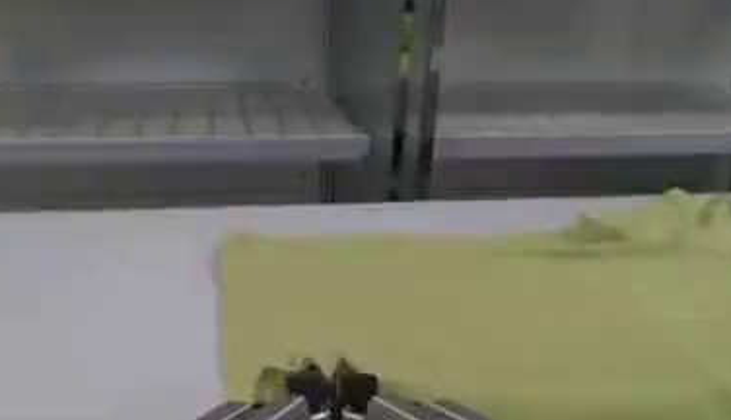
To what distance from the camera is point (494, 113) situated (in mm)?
1214

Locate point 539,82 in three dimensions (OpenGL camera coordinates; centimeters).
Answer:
(37.6, 27.9, -147.1)

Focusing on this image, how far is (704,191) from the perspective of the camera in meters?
1.632

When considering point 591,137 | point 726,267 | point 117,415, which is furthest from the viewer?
point 591,137

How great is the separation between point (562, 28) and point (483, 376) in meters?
1.259

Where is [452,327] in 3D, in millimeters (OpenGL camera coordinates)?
(48, -67, -370)

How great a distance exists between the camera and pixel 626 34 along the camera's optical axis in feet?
4.833

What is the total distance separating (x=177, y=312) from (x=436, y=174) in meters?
1.120

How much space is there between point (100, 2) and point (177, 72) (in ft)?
0.643

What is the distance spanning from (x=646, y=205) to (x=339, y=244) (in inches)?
11.98

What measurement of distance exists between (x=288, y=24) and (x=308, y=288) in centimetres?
99.9

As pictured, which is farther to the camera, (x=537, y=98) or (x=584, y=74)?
(x=584, y=74)

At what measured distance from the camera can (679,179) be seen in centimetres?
160.5

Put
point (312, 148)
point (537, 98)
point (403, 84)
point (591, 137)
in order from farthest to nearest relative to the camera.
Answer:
point (537, 98) > point (591, 137) > point (312, 148) > point (403, 84)

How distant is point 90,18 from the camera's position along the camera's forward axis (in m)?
1.202

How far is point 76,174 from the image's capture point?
125.0cm

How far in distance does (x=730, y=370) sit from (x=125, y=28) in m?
1.182

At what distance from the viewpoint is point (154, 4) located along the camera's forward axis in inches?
48.16

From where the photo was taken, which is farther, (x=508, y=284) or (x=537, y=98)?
(x=537, y=98)

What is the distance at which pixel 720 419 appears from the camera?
11.75 inches

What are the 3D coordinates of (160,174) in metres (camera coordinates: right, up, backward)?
(-0.425, 0.074, -1.289)

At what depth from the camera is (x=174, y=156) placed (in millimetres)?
967

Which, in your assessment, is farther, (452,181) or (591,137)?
(452,181)
